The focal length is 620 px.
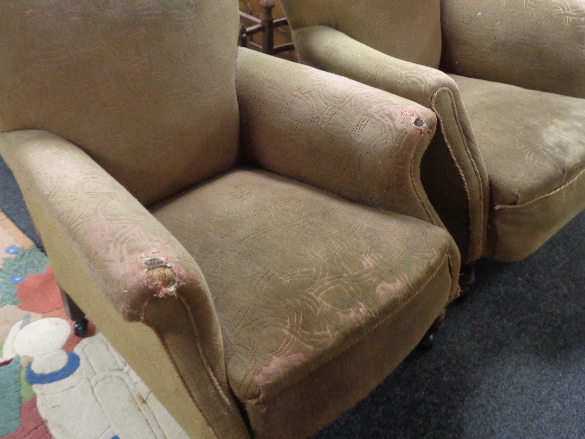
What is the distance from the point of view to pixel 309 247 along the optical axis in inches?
42.2

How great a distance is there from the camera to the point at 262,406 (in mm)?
904

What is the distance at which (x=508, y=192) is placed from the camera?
1.27 meters

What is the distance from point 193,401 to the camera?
89 cm

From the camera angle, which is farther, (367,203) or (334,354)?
(367,203)

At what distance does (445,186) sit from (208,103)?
0.50m

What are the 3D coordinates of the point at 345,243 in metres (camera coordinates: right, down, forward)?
(0.09, 0.04, 1.08)

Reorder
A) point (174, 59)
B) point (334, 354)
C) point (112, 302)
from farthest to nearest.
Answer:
point (174, 59)
point (334, 354)
point (112, 302)

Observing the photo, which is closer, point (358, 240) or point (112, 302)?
point (112, 302)

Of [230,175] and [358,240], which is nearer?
[358,240]

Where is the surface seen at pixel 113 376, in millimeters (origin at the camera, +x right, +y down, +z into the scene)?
(-377, 328, 1325)

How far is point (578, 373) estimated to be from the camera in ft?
4.53

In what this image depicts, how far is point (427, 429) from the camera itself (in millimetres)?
1265

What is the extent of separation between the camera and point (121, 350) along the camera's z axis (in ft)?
3.53

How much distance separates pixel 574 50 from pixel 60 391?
1.40m

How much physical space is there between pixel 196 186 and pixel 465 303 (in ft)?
2.34

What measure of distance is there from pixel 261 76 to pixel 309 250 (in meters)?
0.42

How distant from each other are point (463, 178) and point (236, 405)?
63cm

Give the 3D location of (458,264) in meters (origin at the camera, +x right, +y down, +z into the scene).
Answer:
(0.31, 0.08, 1.19)

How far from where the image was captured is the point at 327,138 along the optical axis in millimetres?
1167

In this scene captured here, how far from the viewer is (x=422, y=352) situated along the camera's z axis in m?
1.41

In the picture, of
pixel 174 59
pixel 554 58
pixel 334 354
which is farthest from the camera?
pixel 554 58

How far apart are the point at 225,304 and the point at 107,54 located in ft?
1.66
